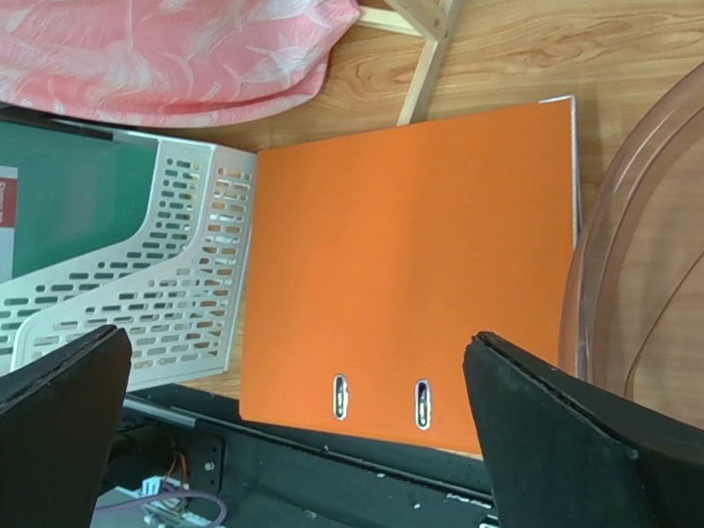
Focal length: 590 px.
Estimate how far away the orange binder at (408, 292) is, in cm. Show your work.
Real size ≈ 28.2 cm
Opposite edges: (395, 441), (423, 122)
Size in pixels = √((423 − 395)² + (441 − 122)²) = 320 px
Depth = focal length × real size / size in pixels = 590 × 28.2 / 320 = 52.0 cm
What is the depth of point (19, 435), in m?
0.09
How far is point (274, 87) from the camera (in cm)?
56.9
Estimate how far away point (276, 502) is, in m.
0.66
